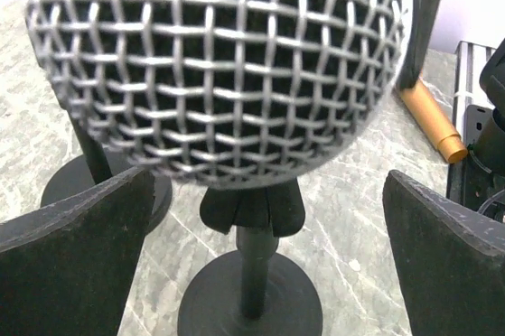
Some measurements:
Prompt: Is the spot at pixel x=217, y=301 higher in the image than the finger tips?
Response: No

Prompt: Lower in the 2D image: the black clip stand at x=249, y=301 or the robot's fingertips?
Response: The black clip stand at x=249, y=301

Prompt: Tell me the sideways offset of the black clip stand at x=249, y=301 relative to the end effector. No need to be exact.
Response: Left 2 cm

